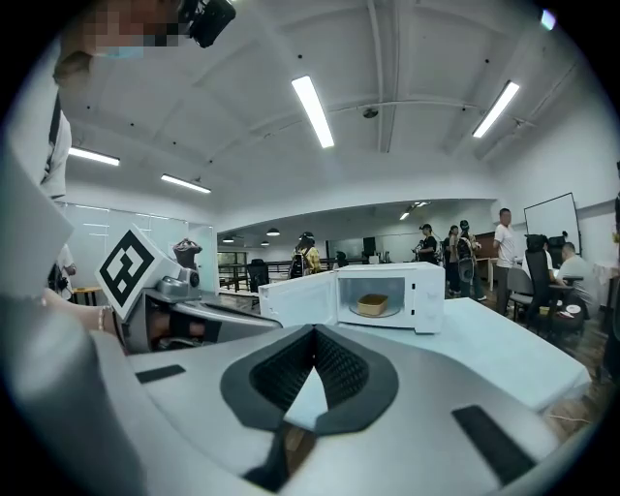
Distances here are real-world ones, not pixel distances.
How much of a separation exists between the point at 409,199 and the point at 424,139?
56.33 inches

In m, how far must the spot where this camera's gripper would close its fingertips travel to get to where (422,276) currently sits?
0.517

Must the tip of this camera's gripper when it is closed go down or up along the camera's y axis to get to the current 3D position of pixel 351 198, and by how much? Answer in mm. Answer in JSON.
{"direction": "up", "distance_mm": 1189}

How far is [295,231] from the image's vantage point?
4.707m

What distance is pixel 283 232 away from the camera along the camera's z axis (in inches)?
190.08

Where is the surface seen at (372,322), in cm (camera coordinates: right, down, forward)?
(25.8, 31.1, 56.5)

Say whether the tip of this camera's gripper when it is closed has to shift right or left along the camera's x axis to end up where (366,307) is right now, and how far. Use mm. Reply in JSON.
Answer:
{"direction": "right", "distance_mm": 249}

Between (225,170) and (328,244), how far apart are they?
3932mm

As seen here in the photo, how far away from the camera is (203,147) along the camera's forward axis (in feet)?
8.176

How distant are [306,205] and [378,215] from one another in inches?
108.78

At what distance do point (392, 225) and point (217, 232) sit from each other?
19.519ft

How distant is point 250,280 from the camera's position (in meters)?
3.189

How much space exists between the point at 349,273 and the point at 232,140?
366.2 cm

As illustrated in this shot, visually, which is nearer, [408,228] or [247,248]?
[408,228]

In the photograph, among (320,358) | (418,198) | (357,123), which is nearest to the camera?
(320,358)

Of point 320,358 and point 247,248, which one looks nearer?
point 320,358

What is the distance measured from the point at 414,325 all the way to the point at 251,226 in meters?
4.274

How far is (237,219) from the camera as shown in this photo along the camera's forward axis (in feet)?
13.444

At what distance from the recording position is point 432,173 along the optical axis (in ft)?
8.172

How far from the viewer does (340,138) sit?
2683 mm

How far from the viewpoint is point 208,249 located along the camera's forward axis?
13.825 ft

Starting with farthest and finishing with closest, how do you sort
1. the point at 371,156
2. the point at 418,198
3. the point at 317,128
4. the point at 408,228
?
the point at 408,228, the point at 371,156, the point at 418,198, the point at 317,128

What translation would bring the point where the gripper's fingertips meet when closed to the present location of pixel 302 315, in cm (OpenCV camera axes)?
(-2.5, 16.7, 36.0)

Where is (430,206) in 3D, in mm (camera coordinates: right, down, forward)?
(4027, -1459, 4095)

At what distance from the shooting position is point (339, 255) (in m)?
2.897

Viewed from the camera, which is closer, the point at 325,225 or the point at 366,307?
the point at 366,307

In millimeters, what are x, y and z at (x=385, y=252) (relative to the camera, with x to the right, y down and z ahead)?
(2459, 93, 4654)
